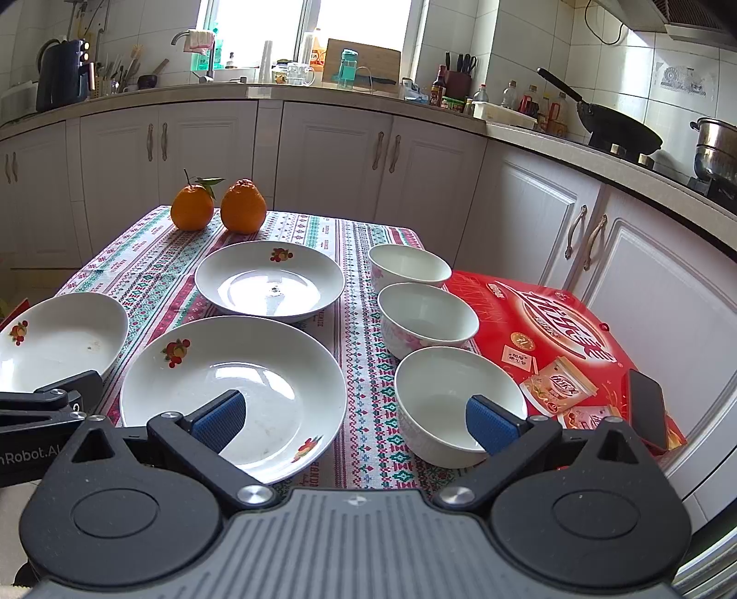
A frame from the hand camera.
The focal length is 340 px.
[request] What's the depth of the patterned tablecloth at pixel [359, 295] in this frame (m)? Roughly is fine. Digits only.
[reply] 0.45
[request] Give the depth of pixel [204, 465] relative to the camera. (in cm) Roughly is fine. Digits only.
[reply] 6
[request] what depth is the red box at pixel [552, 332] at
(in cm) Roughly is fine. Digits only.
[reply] 48
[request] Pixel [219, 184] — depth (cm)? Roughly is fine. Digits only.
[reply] 110
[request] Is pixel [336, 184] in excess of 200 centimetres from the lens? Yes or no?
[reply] no
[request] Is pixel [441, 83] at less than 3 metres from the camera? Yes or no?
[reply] yes
